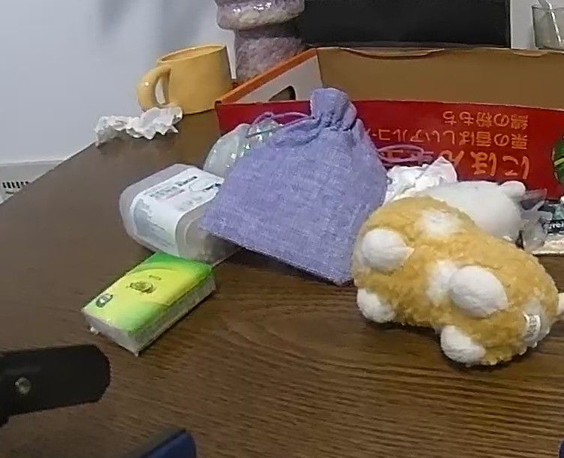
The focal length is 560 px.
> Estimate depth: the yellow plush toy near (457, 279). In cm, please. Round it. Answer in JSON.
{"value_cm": 22}
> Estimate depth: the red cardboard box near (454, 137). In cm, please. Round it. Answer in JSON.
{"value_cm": 37}
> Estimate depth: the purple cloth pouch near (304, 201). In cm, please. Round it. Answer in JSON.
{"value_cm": 33}
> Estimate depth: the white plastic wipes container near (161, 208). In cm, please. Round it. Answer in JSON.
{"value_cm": 36}
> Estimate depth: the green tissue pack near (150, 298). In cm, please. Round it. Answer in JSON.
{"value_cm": 30}
